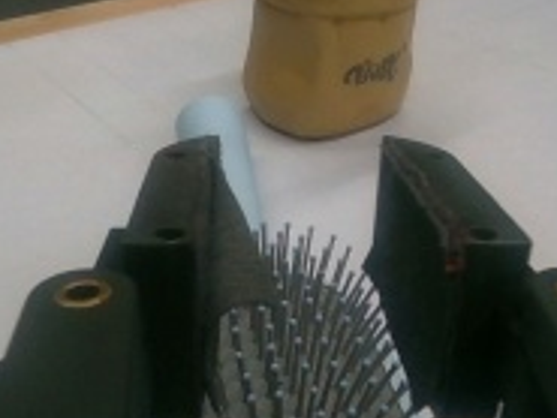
> Roughly how much farther back than the surface at 278,25 is the surface at 546,79?
around 9.1 cm
> Which of the surface at 64,118 or the surface at 233,64 is the shorter distance from the camera?
the surface at 64,118
> Camera distance of the surface at 543,184?
around 29.3 cm
> the camera and the surface at 519,202 more than 16 cm apart? Yes or no?
yes
